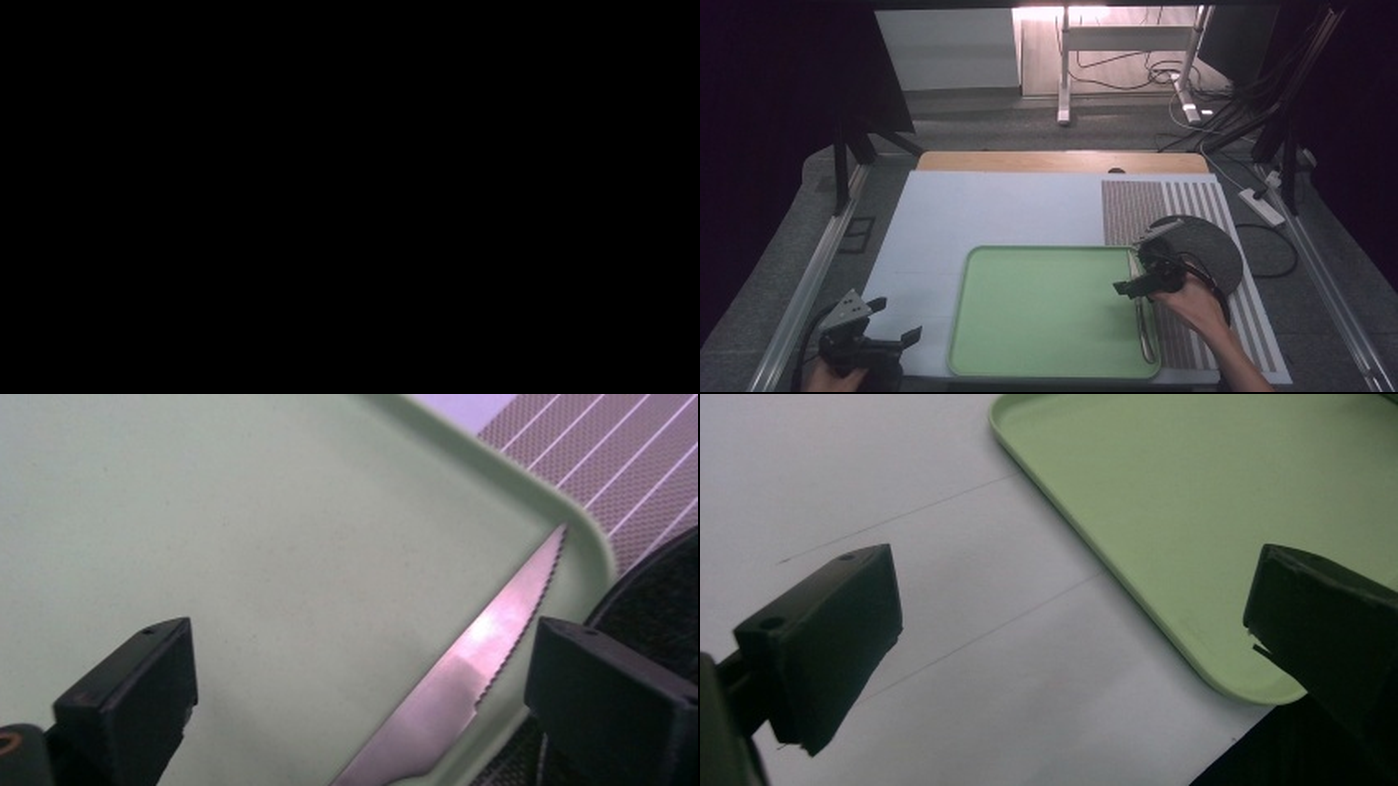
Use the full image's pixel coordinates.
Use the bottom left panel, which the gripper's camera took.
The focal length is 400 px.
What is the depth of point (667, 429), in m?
0.151
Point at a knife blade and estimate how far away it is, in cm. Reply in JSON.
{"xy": [458, 677], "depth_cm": 13.5}
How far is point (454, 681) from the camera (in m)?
0.135
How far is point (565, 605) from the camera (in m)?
0.135
